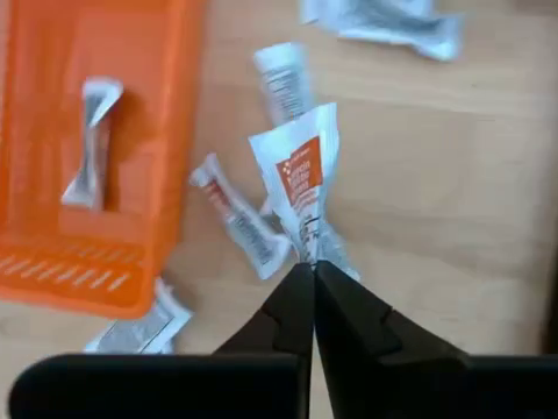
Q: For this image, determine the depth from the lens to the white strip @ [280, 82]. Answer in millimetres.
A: 163 millimetres
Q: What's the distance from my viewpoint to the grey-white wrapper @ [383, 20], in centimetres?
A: 16.1 centimetres
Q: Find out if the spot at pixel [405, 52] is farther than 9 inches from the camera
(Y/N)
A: N
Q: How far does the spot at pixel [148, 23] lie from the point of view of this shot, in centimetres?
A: 17.2 centimetres
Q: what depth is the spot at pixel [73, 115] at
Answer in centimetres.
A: 17.8 centimetres
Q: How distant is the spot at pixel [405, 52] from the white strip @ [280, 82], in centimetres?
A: 5.7 centimetres
